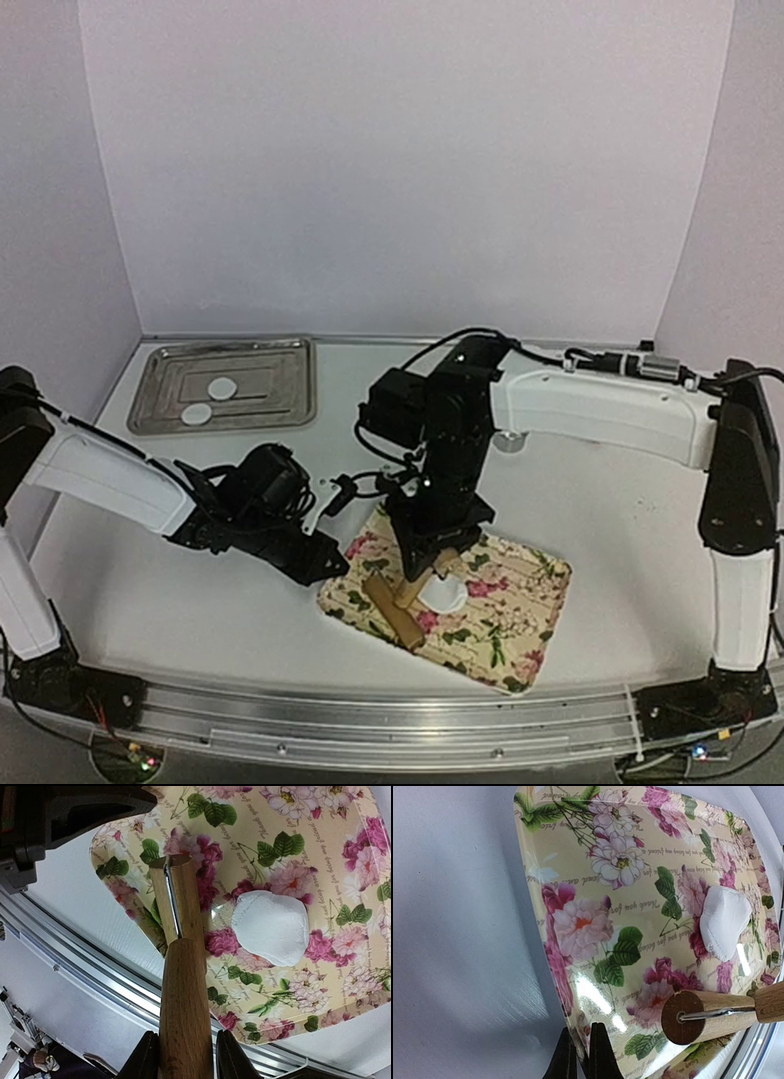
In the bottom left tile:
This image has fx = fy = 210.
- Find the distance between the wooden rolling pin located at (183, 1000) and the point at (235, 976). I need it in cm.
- 12.2cm
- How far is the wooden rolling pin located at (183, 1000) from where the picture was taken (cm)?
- 9.3cm
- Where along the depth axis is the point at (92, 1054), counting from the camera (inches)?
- 18.1in
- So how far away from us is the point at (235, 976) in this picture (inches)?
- 8.1in
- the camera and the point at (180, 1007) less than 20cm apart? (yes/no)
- yes
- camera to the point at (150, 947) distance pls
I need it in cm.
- 21.5cm
